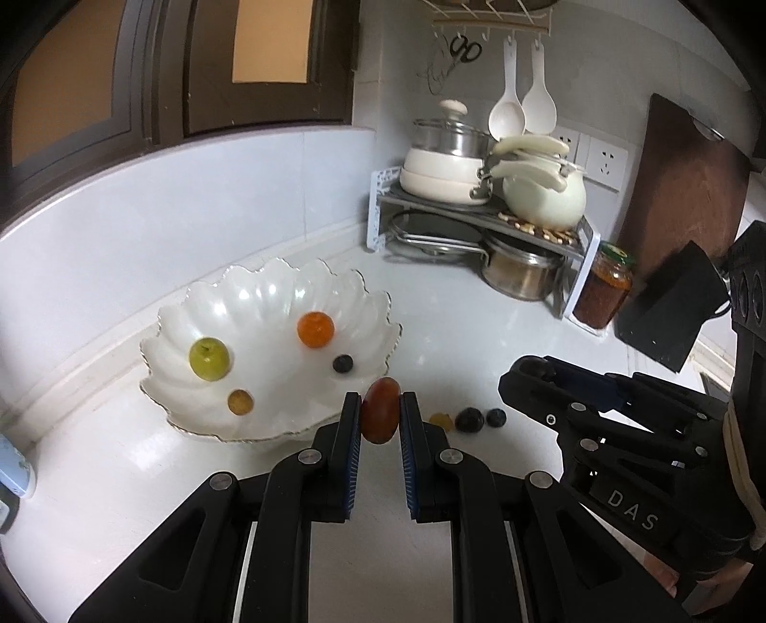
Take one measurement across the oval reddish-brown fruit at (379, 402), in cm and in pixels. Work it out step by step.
Actual size: about 2.8 cm
Opposite edges: (378, 444), (381, 378)
Size in pixels = sqrt((381 - 378)^2 + (444 - 378)^2) = 66 px
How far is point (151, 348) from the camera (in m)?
0.247
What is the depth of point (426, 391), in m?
0.319
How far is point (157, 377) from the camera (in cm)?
23.1
